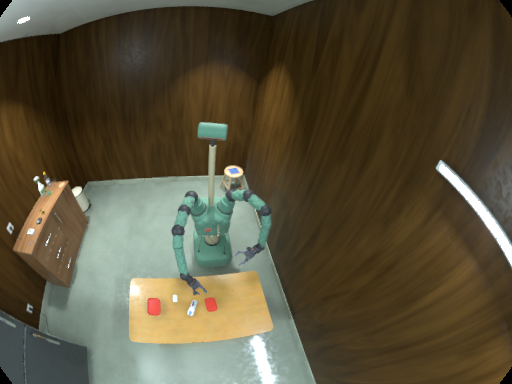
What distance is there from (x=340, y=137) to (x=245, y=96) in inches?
73.59

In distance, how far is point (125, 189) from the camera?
2684 mm

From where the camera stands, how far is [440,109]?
0.400 meters

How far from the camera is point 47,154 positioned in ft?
4.350

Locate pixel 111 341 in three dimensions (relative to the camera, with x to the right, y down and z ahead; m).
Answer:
(-1.473, 1.524, 1.045)

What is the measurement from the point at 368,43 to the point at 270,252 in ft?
7.334

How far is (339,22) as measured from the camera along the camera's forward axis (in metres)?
0.767

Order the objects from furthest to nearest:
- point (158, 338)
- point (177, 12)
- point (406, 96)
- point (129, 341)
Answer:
point (177, 12)
point (129, 341)
point (158, 338)
point (406, 96)

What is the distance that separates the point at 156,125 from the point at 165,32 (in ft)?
4.387

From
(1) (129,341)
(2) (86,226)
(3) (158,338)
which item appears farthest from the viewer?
(2) (86,226)

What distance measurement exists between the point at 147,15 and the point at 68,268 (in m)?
3.206

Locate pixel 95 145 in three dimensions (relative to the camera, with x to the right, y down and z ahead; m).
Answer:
(-2.577, -0.747, 2.154)

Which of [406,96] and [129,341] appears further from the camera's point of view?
[129,341]

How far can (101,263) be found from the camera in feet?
5.444

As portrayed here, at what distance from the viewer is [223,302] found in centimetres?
137.9

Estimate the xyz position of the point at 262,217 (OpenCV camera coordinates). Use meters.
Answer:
(0.051, 0.202, 1.470)

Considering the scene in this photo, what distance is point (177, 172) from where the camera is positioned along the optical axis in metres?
2.965

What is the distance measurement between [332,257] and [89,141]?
3530mm

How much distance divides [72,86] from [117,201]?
6.557 ft

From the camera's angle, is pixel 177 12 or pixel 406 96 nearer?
pixel 406 96

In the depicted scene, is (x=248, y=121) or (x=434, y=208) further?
(x=248, y=121)

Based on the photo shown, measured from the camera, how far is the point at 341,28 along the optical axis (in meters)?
0.773

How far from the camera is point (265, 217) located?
4.793ft
